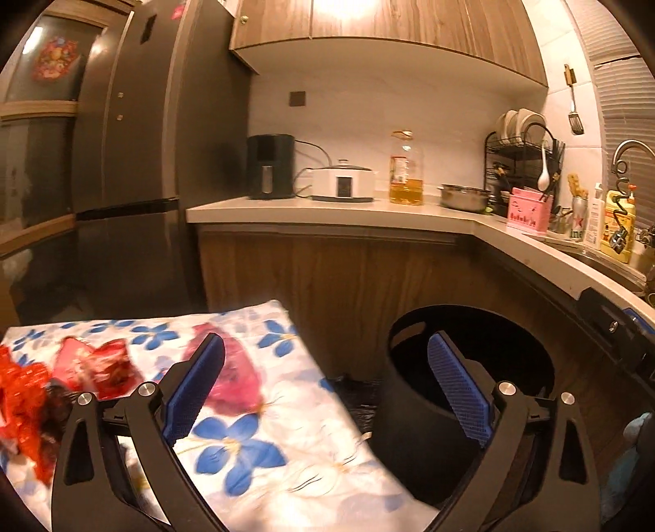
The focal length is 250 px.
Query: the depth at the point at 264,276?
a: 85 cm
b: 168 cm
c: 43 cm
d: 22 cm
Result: a: 85 cm
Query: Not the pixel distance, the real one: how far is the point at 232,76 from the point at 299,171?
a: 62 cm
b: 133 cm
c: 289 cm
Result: a: 62 cm
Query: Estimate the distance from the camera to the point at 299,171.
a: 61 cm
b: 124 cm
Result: b: 124 cm
